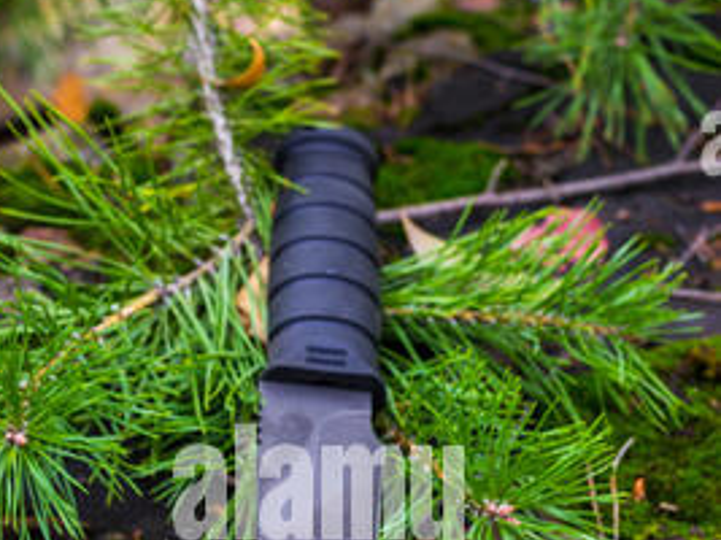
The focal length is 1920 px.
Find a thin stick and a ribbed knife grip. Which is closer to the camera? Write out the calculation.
Thin stick: pixel (546, 193), depth ~ 74.6 cm
Ribbed knife grip: pixel (325, 263), depth ~ 56.6 cm
Comparison: 56.6 < 74.6
Closer to the camera: ribbed knife grip
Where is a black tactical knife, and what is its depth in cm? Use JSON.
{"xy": [319, 465], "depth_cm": 53.8}
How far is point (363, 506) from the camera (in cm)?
53.4
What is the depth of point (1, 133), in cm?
83.7
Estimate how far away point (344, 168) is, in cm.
60.4
